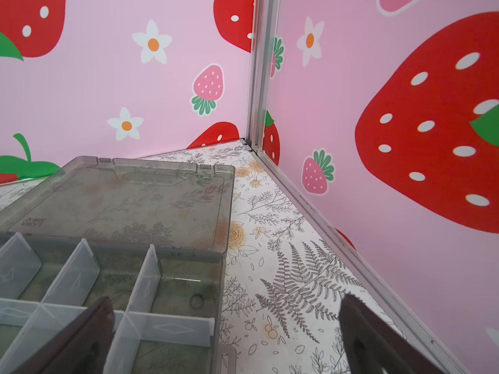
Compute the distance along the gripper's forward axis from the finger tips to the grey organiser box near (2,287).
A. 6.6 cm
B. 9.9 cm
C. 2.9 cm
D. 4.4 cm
B. 9.9 cm
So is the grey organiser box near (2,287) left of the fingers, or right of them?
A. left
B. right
A. left
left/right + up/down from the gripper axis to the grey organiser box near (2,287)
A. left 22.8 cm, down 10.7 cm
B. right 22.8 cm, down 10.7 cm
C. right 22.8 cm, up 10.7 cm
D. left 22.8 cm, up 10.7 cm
A. left 22.8 cm, down 10.7 cm
